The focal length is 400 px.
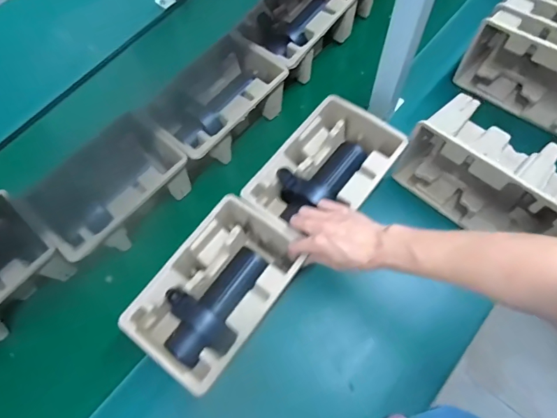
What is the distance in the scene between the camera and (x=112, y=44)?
2.943 feet

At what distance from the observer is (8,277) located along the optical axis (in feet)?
1.773

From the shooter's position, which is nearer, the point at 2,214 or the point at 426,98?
the point at 2,214

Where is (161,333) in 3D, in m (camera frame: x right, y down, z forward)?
(-0.157, 0.167, 0.533)

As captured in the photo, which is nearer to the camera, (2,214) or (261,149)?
(2,214)

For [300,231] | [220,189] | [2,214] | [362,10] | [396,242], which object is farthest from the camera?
[362,10]

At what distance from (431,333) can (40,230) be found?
0.592 meters

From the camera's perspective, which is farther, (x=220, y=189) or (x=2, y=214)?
(x=220, y=189)

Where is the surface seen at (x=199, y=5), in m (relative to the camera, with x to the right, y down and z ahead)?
(-0.184, -0.472, 0.923)

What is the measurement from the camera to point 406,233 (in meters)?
0.447

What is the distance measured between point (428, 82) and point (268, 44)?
12.28 inches

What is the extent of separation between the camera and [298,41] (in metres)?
0.705

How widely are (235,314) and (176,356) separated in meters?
0.097

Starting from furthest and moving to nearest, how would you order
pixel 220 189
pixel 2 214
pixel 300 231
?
1. pixel 220 189
2. pixel 2 214
3. pixel 300 231

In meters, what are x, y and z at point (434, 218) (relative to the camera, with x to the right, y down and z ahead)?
(0.256, 0.016, 0.669)

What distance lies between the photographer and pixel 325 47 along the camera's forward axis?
2.687 ft

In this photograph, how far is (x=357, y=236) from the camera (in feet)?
1.577

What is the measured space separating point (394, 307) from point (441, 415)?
160 mm

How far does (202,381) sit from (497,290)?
332 millimetres

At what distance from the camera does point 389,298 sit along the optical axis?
0.625m

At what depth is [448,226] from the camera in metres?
0.662

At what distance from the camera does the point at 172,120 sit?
2.249 ft

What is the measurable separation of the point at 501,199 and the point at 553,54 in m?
0.230
